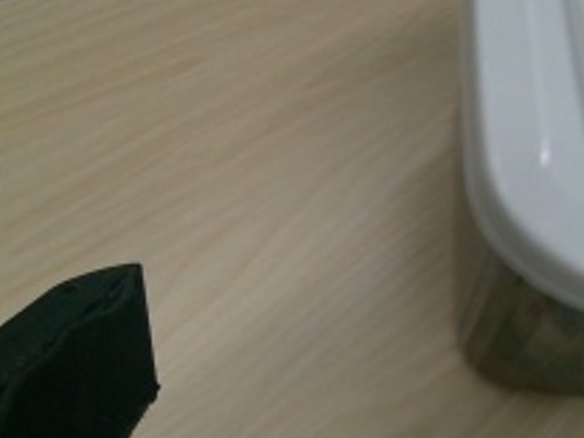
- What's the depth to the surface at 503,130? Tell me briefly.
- Looking through the camera, the surface at 503,130 is about 16.9 cm away.
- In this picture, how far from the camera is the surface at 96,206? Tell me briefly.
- The surface at 96,206 lies at roughly 31.7 cm from the camera.
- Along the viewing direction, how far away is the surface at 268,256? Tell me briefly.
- The camera sees the surface at 268,256 at a depth of 29.8 cm.
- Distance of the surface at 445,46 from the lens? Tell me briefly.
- The surface at 445,46 is at a depth of 38.4 cm.
